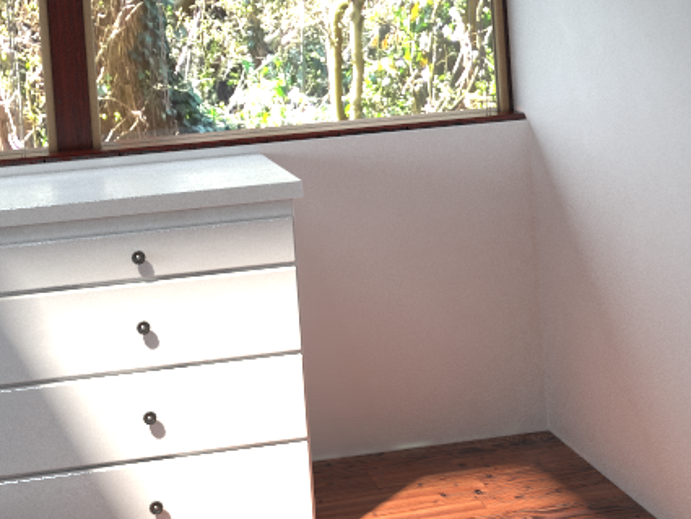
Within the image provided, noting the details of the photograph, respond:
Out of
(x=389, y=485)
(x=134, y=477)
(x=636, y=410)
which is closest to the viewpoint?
(x=134, y=477)

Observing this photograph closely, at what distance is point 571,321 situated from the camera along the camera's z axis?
401 cm

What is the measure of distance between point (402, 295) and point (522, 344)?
392 mm

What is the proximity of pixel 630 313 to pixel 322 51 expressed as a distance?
115 cm

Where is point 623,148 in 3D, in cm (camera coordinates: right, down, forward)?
(68, -27, 351)

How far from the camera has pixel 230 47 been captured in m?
4.01

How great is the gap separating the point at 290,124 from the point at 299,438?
986 mm

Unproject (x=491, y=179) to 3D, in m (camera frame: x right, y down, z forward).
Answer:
(0.42, -0.23, 4.13)

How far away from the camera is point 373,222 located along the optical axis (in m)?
4.07

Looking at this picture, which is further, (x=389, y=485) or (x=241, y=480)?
(x=389, y=485)

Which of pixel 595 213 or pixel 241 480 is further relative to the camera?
pixel 595 213

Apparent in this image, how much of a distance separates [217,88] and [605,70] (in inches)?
44.1

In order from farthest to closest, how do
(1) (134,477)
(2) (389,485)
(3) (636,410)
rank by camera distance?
(2) (389,485) → (3) (636,410) → (1) (134,477)

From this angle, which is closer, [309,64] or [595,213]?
[595,213]

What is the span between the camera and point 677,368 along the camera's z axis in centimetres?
340

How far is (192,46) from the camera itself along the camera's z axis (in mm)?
3987

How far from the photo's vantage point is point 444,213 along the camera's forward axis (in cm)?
412

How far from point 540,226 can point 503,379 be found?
0.46m

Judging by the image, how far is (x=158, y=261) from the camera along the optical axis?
11.0 feet

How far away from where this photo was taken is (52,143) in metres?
3.93

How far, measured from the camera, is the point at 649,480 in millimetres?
3650

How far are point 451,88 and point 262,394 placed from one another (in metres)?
1.20

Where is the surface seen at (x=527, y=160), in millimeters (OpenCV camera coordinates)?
(525, -289, 4148)
